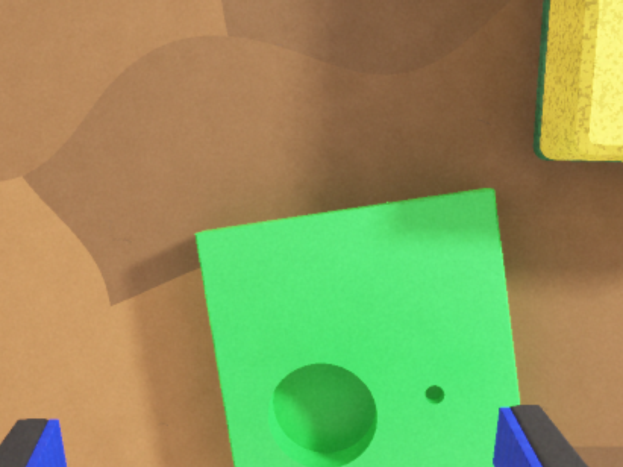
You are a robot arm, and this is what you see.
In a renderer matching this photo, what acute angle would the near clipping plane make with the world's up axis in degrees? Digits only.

85

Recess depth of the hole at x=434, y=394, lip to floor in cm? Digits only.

0.4

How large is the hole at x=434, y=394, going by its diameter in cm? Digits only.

0.5

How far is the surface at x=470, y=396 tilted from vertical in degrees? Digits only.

90

